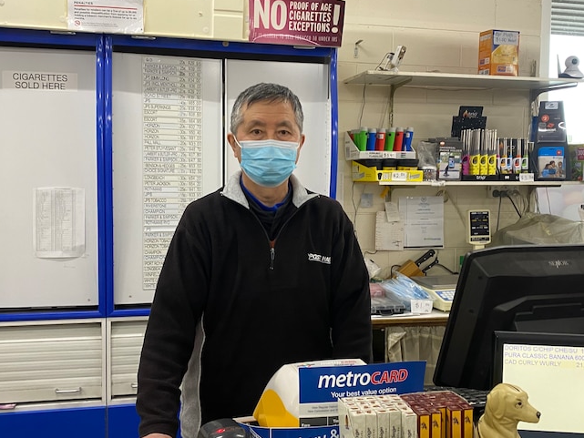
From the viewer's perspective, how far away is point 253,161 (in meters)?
1.60

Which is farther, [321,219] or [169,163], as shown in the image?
[169,163]

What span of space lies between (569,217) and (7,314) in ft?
11.9

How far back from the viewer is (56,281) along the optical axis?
2.62 metres

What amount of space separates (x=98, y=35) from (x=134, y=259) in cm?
108

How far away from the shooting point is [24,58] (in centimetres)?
254

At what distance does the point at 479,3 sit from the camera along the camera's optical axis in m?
3.64

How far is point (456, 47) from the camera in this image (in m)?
3.61

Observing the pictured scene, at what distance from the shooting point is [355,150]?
126 inches

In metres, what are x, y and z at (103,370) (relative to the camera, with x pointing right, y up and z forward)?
(-0.91, -0.73, 2.63)

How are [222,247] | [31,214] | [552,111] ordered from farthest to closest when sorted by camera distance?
[552,111] > [31,214] > [222,247]

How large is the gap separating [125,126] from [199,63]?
1.60 feet

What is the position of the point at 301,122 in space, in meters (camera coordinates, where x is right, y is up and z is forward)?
(0.03, 0.30, 1.69)

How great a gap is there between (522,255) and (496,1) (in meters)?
2.96

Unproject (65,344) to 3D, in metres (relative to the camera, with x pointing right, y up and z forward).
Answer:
(-1.09, -0.60, 2.60)

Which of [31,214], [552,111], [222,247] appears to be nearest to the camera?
[222,247]

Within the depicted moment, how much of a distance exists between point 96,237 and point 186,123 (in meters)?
0.72

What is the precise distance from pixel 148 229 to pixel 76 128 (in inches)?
23.2

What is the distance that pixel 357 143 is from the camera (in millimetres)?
3202

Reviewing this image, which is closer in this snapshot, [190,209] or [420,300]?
[190,209]

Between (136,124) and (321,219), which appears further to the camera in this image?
(136,124)

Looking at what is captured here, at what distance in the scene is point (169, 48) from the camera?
266 cm

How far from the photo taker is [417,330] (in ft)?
9.80
